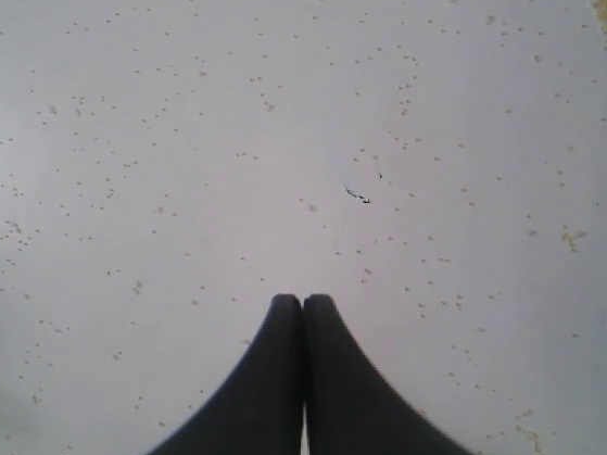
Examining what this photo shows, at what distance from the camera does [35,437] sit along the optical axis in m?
0.354

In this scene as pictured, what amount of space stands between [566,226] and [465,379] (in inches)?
3.56

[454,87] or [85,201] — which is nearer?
[454,87]

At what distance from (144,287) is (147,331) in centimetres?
2.7

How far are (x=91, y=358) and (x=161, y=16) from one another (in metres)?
0.222

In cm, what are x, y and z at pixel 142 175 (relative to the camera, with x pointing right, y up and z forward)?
(-10.2, 3.3, 33.6)

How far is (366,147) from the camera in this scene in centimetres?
29.5

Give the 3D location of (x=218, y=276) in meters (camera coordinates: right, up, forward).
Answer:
(-0.050, -0.029, 0.319)

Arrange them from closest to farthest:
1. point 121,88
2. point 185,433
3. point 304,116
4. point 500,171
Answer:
point 185,433 → point 500,171 → point 304,116 → point 121,88

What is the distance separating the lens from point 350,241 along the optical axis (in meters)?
0.296

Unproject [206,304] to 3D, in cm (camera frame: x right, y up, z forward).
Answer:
(-5.7, -4.6, 32.0)

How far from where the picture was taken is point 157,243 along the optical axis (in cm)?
33.1

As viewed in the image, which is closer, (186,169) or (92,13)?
(186,169)

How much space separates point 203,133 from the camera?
0.325 meters

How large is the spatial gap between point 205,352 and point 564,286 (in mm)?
196

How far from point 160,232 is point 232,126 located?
0.263 feet

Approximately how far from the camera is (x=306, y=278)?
0.303 m

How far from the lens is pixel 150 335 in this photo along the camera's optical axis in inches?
13.02

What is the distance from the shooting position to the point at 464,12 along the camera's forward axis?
0.924 feet

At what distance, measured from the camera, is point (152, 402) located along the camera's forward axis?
12.95 inches

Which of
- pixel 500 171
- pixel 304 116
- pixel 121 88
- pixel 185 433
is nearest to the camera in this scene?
pixel 185 433

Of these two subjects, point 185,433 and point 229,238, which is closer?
point 185,433

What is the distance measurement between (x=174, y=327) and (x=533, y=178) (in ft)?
0.714
